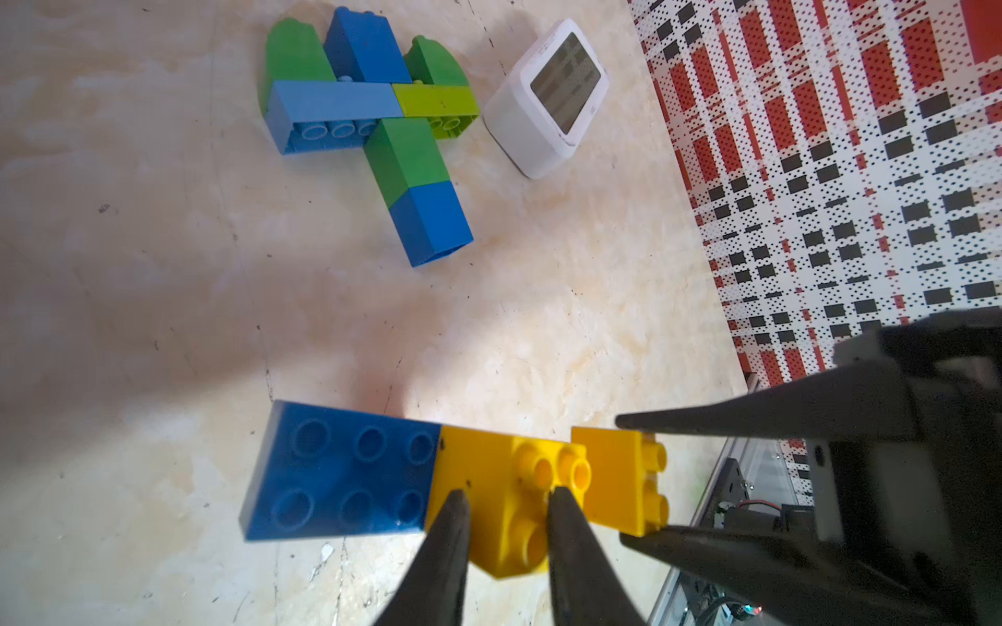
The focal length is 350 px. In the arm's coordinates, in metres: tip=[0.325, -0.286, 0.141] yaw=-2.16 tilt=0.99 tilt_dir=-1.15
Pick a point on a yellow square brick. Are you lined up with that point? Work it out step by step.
Yellow square brick: pixel (499, 489)
Spot straight below the gripper: (506, 508)
Gap right in the picture ≈ -0.005 m
Gap up in the picture ≈ 0.005 m
Picture right, in the arm's axes = (cos(yaw), sin(yaw)) = (cos(-2.16), sin(-2.16)) = (-0.556, -0.831)
Picture up, in the arm's axes = (-sin(yaw), cos(yaw)) = (0.831, -0.556)
Move = gap right · picture right + gap up · picture up = -0.005 · (-0.556, -0.831) + 0.005 · (0.831, -0.556) = (0.007, 0.001) m
New position = tip + move = (0.325, -0.286) + (0.007, 0.001) = (0.332, -0.285) m
Length of the move = √(0.007² + 0.001²) = 0.007 m
Lined up (within 0.02 m)? 0.007 < 0.02, so yes
